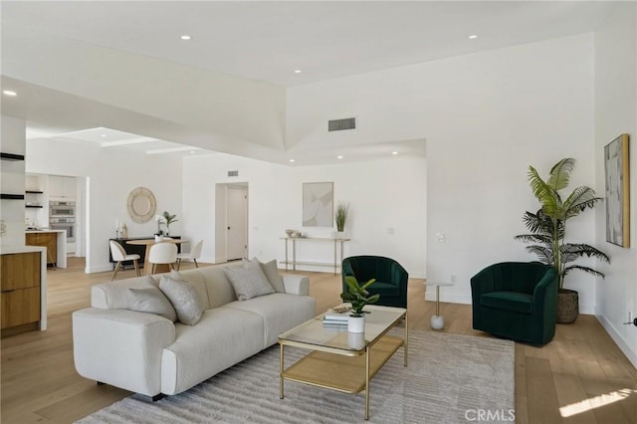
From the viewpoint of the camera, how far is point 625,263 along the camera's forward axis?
3.64 metres

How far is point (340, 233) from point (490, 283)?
409cm

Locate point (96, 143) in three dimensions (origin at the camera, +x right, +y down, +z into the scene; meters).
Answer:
(-4.83, -1.48, 8.38)

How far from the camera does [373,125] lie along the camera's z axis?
19.8ft

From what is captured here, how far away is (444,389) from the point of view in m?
2.81

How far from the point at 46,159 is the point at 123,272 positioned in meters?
2.69

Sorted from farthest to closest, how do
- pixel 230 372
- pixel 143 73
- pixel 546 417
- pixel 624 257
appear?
pixel 143 73 > pixel 624 257 > pixel 230 372 > pixel 546 417

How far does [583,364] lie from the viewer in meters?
3.30

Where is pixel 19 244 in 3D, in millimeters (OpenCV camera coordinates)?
(-3524, 381, 4543)

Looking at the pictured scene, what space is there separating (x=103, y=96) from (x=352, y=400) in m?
3.71

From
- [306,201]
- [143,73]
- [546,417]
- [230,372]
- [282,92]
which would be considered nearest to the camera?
[546,417]

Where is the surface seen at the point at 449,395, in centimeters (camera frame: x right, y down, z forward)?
(92, 129, 272)

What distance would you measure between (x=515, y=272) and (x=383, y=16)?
314 cm

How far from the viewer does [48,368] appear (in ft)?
10.5

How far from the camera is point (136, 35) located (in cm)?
390

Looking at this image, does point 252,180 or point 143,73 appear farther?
point 252,180

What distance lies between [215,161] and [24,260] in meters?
6.11

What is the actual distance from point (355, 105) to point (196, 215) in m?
5.87

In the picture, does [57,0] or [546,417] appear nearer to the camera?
[546,417]

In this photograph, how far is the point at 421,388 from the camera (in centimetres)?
283

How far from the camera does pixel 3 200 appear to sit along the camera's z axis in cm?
443

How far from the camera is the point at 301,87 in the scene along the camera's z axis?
6590 mm

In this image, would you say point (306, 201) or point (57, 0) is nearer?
point (57, 0)
